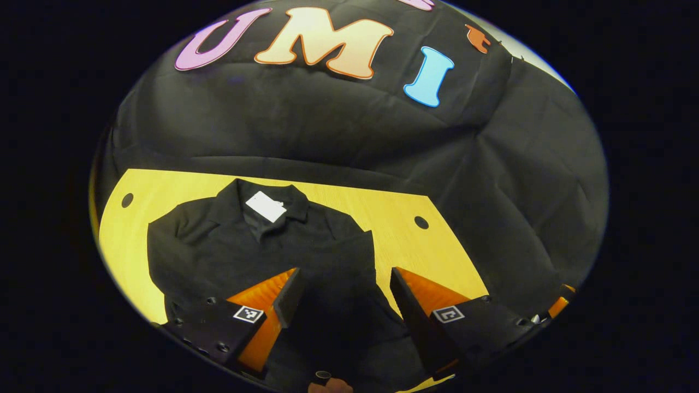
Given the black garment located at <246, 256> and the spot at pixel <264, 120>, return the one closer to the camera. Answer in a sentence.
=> The nearer one is the black garment located at <246, 256>.
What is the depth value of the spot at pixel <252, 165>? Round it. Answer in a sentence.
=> It's about 52 cm away.
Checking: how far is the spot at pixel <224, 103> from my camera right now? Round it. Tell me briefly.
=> 32 cm from the camera.
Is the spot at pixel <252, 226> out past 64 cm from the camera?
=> Nope
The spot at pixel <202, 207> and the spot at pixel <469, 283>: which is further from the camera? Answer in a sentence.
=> I'd go with the spot at pixel <469, 283>.
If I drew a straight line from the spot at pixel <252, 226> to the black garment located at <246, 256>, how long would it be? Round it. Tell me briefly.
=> ~7 cm
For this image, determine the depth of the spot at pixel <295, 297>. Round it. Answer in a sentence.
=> I'd say 11 cm.
